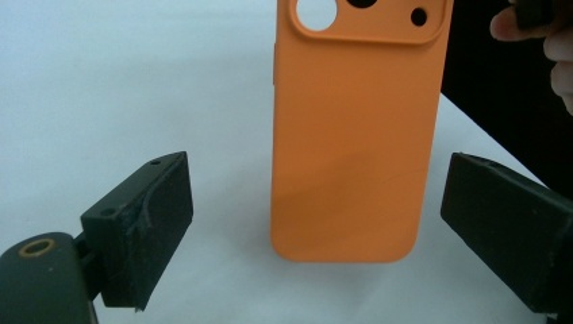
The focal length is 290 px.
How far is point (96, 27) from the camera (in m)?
0.231
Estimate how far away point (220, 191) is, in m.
0.192
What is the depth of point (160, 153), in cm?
19.0
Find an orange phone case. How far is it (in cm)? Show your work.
Pixel: (358, 70)
Edge pixels: (274, 128), (432, 132)
Size in the image = √((432 − 274)² + (132 − 128)²) = 158 px
True size ≈ 7.2 cm
Depth = focal length × true size / size in the image = 290 × 7.2 / 158 = 13.2 cm
